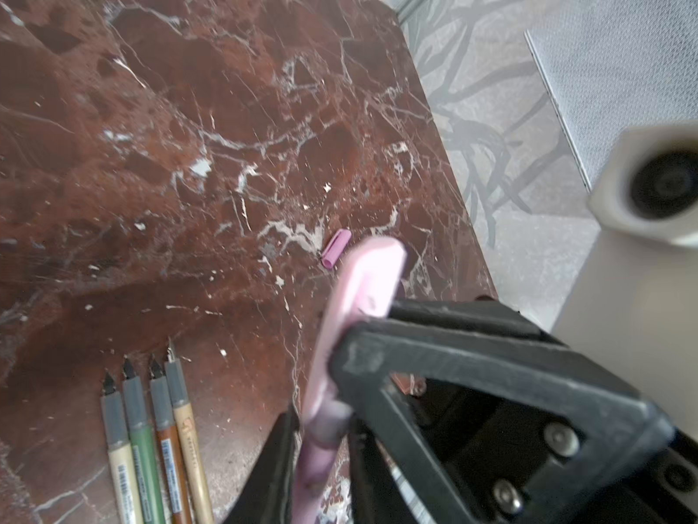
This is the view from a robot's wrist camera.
Estimate the camera's range to the surface at (11, 69). Use cm.
I'd estimate 18.0 cm.

Taking the surface at (568, 430) as the closer one, how much farther is the surface at (19, 317)? Use cm.
Roughly 7.3 cm.

How far off is the pink pen seen at (360, 280) from whoever took this picture? Use cm.
Close to 7.6 cm.

